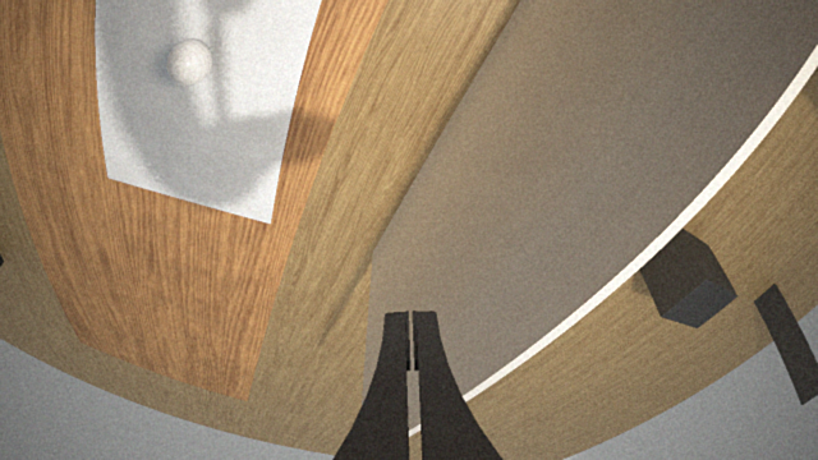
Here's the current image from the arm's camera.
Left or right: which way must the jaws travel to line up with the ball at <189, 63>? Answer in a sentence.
The ball at <189, 63> lies to the gripper's left.
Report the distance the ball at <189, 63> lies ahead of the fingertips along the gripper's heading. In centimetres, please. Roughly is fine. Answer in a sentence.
The ball at <189, 63> lies ahead of the gripper tips, along the gripper axis, by 26cm.
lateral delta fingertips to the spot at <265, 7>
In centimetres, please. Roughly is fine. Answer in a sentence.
Lining my fingers up with the spot at <265, 7> takes a sideways move of 13cm to the left.
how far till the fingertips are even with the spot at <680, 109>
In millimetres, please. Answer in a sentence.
Looking down the gripper's axis, the fingertips are behind the spot at <680, 109> by 282mm.
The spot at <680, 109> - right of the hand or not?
yes
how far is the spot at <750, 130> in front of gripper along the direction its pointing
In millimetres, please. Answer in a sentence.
The fingertips would draw even with the spot at <750, 130> after a forward move of 181mm.
